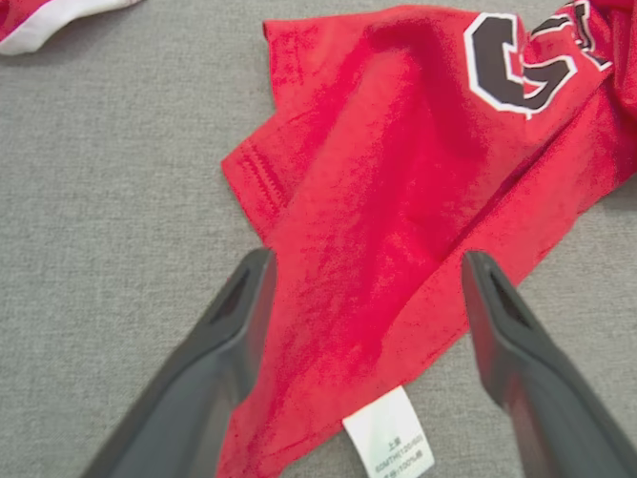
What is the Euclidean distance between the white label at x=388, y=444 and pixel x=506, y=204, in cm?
11 centimeters
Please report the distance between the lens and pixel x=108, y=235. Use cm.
21 centimeters
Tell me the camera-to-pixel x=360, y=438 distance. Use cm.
17 centimeters
